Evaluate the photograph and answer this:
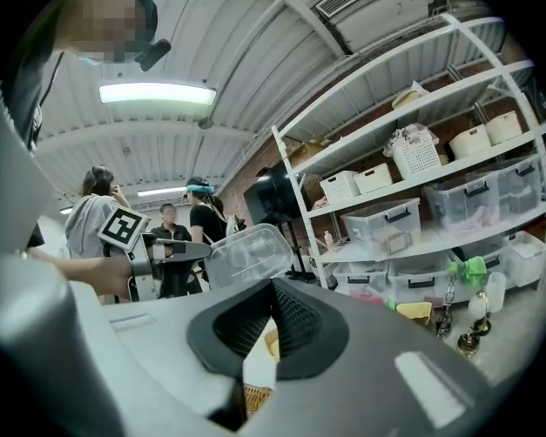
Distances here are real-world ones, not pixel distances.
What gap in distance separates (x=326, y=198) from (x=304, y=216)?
10.16 inches

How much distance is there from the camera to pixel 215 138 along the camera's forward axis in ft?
6.934

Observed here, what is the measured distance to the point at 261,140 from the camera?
81.69 inches

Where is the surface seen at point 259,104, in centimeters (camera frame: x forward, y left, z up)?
(164.7, 20.0, 177.8)

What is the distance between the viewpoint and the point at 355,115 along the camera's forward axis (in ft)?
3.399

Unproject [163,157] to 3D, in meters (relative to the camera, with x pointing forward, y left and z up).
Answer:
(1.963, 2.123, 1.165)

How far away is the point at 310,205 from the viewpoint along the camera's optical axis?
130.5 cm

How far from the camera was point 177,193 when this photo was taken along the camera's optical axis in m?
3.451

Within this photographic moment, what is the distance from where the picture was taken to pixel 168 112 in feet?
3.918

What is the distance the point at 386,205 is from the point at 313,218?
98.7 cm

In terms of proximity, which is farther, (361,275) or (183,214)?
(183,214)

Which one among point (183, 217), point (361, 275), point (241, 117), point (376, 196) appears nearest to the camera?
point (376, 196)

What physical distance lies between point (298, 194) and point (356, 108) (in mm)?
1067

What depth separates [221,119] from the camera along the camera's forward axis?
1.733 m

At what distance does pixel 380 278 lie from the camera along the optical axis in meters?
0.725

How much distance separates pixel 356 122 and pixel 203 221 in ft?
5.813

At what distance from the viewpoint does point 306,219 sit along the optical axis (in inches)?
45.15

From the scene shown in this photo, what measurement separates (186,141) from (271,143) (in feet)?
4.926

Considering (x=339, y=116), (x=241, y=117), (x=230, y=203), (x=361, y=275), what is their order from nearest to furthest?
(x=361, y=275) → (x=339, y=116) → (x=241, y=117) → (x=230, y=203)

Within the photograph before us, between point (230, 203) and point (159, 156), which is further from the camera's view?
point (230, 203)

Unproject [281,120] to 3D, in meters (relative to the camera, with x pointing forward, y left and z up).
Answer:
(1.741, -0.137, 1.507)

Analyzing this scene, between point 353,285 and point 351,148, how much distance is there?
3.623 feet
